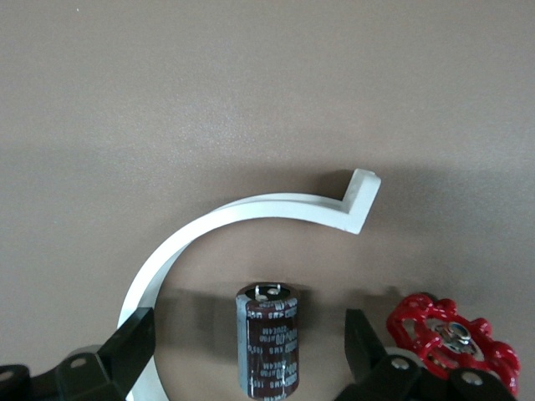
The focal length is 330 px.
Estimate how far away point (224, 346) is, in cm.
17.5
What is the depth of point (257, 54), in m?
0.16
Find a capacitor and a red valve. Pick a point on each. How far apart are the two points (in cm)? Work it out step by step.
Capacitor: at (266, 305), depth ≈ 14.3 cm
Red valve: at (428, 327), depth ≈ 14.1 cm
Offset across the image ≈ 7.2 cm
Depth offset = 14.3 - 14.1 = 0.2 cm
Straight-line distance = √(offset across the image² + depth offset²) = √(7.2² + 0.2²) = 7.2 cm
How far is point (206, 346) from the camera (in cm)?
17.6
